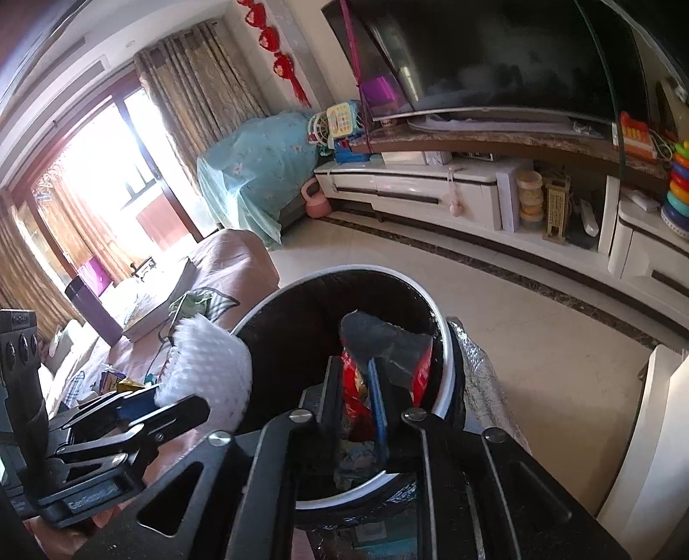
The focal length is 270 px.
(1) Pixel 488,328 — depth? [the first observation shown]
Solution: Around 0.693m.
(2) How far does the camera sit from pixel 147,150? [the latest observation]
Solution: Around 1.632m.
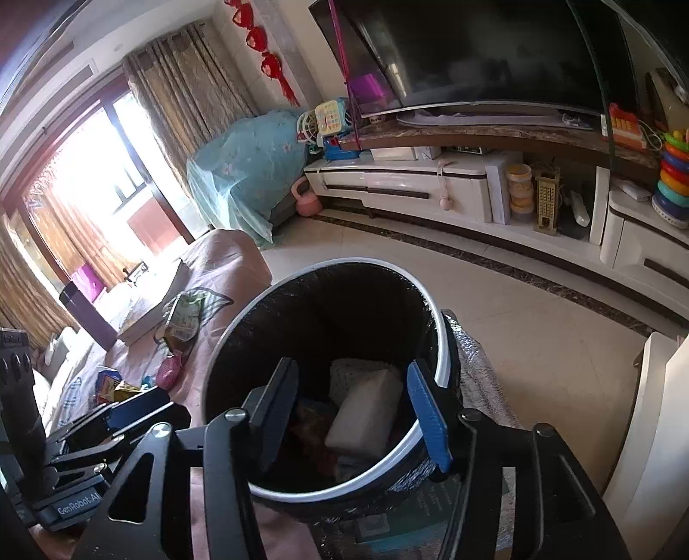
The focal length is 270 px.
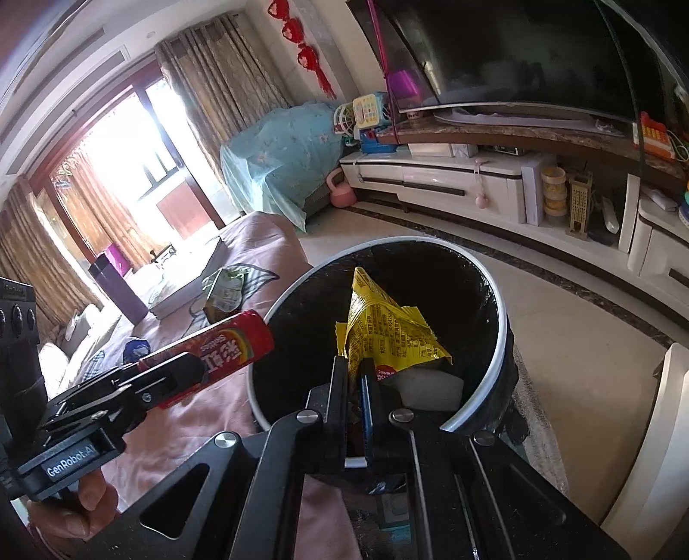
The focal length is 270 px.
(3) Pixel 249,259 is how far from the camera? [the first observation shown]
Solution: Around 0.475m.
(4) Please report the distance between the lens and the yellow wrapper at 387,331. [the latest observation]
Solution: Around 0.116m.
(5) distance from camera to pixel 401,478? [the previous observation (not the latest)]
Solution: Around 0.109m.
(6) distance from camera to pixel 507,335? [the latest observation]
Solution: Around 0.134m.
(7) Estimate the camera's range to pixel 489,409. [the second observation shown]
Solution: Around 0.345m.
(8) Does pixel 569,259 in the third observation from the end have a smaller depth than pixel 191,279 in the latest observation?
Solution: Nope.
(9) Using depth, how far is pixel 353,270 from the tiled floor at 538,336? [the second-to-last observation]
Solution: Around 0.636m.
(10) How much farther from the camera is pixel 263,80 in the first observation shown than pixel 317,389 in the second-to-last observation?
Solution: 1.433m.
